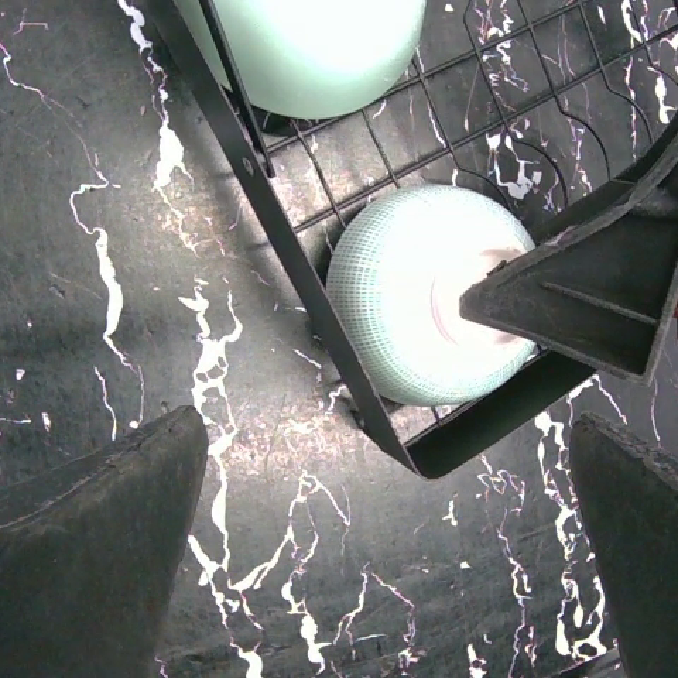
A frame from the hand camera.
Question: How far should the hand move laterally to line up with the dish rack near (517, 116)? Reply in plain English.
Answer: Taken left-right from the claw, the dish rack near (517, 116) is located 0.072 metres right.

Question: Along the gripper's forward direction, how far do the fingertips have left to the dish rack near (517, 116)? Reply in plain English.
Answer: Ignoring sideways offset, the dish rack near (517, 116) is ahead of the fingertips along the gripper's pointing direction by 0.242 metres.

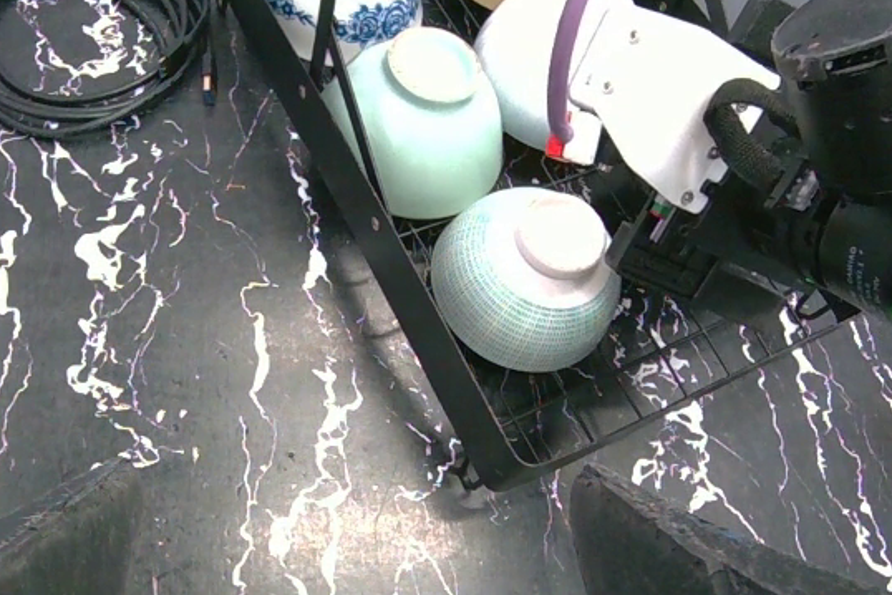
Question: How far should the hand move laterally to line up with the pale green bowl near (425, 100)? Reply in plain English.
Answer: Taken left-right from the claw, the pale green bowl near (425, 100) is located 0.033 metres right.

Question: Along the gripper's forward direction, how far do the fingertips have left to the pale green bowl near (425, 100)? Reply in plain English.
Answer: Ignoring sideways offset, the pale green bowl near (425, 100) is ahead of the fingertips along the gripper's pointing direction by 0.280 metres.

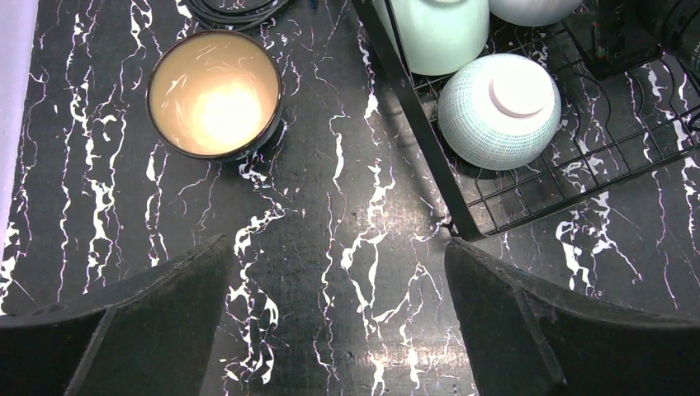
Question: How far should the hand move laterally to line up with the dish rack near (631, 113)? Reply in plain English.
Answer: Taken left-right from the claw, the dish rack is located 0.304 metres right.

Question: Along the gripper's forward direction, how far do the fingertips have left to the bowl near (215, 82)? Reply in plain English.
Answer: Ignoring sideways offset, the bowl near (215, 82) is ahead of the fingertips along the gripper's pointing direction by 0.203 metres.

